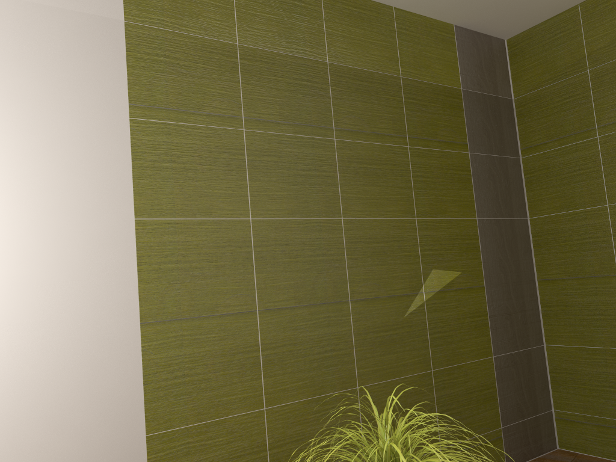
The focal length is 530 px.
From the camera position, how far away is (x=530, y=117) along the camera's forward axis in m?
3.56

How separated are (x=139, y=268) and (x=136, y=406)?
53 cm

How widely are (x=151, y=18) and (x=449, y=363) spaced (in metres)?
2.31

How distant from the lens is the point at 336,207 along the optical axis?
269 cm

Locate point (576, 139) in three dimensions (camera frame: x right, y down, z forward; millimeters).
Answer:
(1662, -564, 3300)

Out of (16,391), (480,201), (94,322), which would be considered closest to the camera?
(16,391)

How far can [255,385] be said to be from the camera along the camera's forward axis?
2.32 meters

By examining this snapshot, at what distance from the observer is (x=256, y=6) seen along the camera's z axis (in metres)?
2.59

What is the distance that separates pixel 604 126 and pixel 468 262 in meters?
1.14

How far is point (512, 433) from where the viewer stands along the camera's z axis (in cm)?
320

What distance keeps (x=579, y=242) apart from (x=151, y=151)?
8.52ft

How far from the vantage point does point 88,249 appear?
6.61ft

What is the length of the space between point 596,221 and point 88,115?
9.36 ft

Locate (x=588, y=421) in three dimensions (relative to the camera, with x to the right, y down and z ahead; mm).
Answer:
(1716, 1168, 3263)

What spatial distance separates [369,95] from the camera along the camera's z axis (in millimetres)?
2920

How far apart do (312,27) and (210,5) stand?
57 cm

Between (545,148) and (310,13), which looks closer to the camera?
(310,13)

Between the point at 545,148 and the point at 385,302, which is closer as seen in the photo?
the point at 385,302

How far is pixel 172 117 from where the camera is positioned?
2271 mm

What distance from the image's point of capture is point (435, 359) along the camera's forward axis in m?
2.93

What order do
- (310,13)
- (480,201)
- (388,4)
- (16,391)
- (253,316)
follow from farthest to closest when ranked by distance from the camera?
(480,201)
(388,4)
(310,13)
(253,316)
(16,391)

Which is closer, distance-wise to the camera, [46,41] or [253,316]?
[46,41]

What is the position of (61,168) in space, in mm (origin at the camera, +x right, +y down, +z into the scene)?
(-924, -234, 2002)
